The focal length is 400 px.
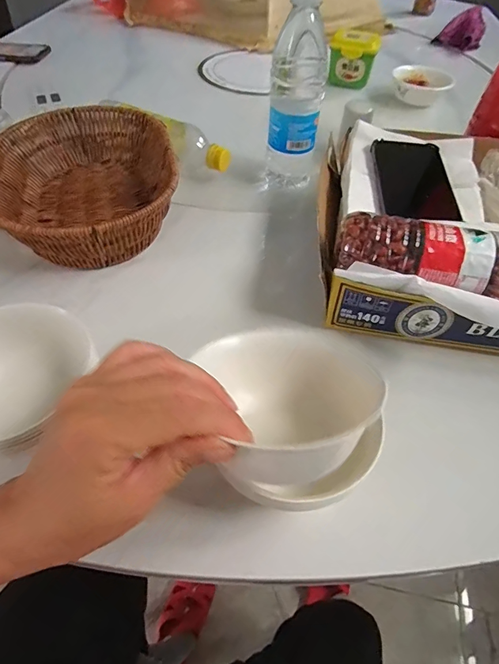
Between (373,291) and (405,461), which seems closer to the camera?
(373,291)

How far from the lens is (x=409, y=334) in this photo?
1.195 feet

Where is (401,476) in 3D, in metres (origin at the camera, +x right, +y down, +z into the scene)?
(0.146, 0.139, 0.384)

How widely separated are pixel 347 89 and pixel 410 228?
615mm

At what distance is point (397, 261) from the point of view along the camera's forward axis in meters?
0.32

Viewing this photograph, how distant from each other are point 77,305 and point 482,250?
36.3cm

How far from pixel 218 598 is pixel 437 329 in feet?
2.78

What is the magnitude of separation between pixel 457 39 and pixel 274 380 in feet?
3.75

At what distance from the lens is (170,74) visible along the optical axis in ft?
2.74

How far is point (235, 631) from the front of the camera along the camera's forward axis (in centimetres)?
85.2

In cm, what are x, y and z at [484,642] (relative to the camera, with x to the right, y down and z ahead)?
(49.4, 65.4, 84.0)

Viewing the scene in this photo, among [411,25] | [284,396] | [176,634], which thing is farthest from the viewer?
[411,25]

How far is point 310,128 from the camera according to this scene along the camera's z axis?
0.49 m

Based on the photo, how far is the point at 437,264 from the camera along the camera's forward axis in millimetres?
315

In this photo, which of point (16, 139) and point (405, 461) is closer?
point (405, 461)

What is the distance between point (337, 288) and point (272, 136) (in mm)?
265

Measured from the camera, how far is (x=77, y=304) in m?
0.40

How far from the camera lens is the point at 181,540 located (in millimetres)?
267

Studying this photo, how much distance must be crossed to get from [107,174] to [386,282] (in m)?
0.41

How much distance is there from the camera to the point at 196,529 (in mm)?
271

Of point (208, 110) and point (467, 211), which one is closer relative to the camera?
point (467, 211)

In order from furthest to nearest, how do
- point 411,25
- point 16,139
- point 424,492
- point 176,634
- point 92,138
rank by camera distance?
point 411,25 > point 176,634 > point 92,138 > point 16,139 > point 424,492

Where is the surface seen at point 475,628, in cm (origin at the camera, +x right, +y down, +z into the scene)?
(48.6, 63.9, 86.0)
